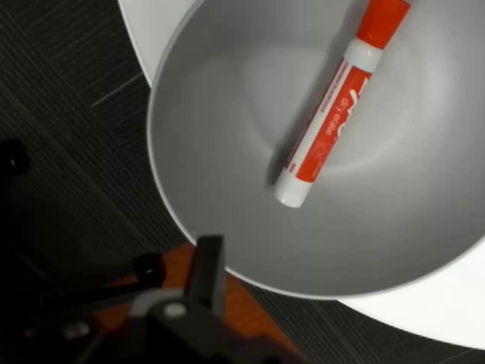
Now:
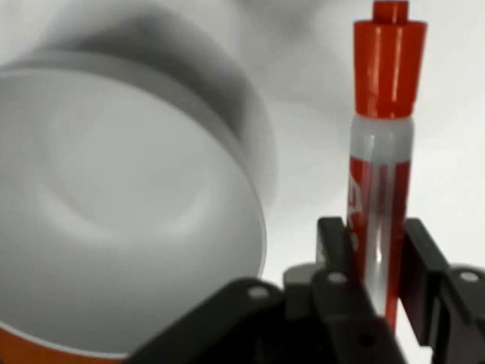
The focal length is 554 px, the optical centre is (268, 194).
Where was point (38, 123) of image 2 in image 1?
[247, 68]
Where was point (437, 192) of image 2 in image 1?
out of view
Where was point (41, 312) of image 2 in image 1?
[299, 269]
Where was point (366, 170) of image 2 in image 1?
moved
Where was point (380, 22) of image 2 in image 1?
moved
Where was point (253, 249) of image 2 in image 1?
out of view
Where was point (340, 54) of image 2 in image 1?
out of view
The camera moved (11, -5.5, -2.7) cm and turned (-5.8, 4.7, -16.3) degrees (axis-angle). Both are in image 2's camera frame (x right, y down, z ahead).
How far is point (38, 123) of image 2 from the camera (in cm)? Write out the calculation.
Same point in image 1: (247, 68)
Lens distortion: small
Corrected for the turn = (247, 68) rotated by (5.8, -4.7, 16.3) degrees = (246, 0)
Parallax in x = 246 − 38 = 208 px
Pixels from centre = 246 − 268 = -22 px
Depth = (focal length × move right − pixels from centre × move ahead) ÷ parallax = (554 × 11 − (-22) × (-2.7)) ÷ 208 = (6094 − 59.4) ÷ 208 = 6034.6 ÷ 208 = 29.0 cm
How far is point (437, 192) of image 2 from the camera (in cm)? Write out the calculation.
Same point in image 1: out of view, so can't triangulate
Estimated depth ≈ 32.1 cm
